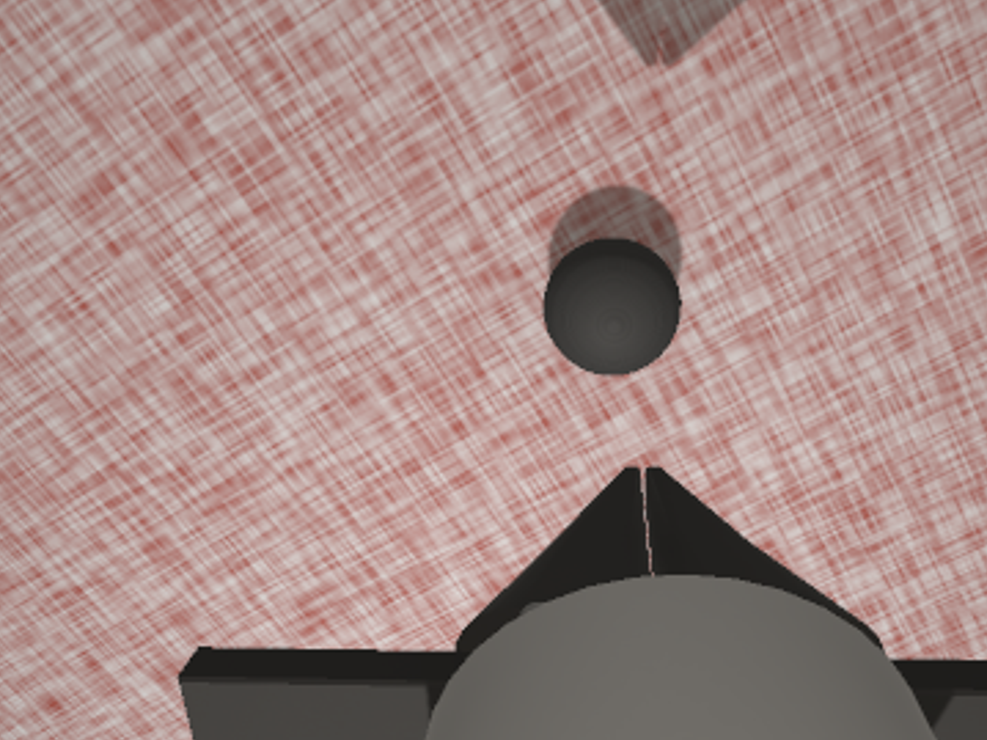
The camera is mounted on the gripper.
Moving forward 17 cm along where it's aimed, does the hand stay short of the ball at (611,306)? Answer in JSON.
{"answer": false}
